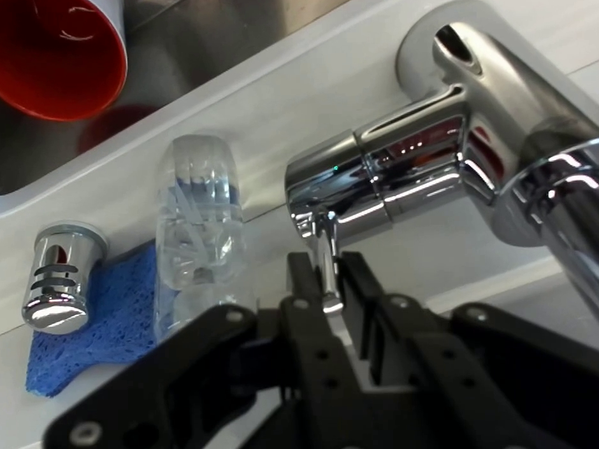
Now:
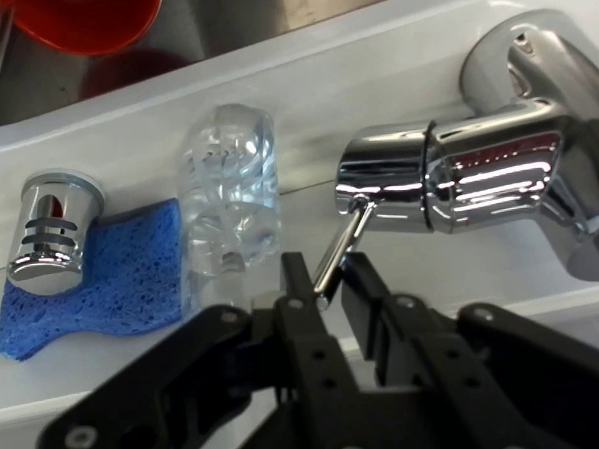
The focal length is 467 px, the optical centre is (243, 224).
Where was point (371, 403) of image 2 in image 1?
on the gripper
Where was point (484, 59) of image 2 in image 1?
[411, 57]
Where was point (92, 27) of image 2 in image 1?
[78, 96]
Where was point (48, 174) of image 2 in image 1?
[53, 227]
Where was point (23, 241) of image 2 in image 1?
[33, 286]
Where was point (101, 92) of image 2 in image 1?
[88, 150]
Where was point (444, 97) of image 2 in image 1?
[387, 99]
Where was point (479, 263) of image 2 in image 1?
[445, 248]
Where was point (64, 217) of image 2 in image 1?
[68, 262]
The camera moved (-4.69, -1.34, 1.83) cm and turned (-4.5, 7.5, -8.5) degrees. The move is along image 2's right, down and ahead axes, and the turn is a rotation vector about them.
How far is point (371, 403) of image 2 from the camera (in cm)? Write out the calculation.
Match in image 1: it moves with the camera, so can't triangulate
Depth ≈ 8.8 cm
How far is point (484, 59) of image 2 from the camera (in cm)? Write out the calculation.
Match in image 1: (411, 57)
Lens distortion: small
Without the rotation = (411, 57) rotated by (4.5, -7.5, 8.5) degrees = (374, 45)
Parallax in x = 374 - 484 = -110 px
Pixels from centre = 374 - 243 = 131 px
Depth = (focal length × move right - pixels from centre × move ahead) / parallax = (467 × (-4.69) - 131 × 1.83) / (-110) = (-2190.23 - 239.73) / (-110) = -2429.96 / (-110) = 22.1 cm
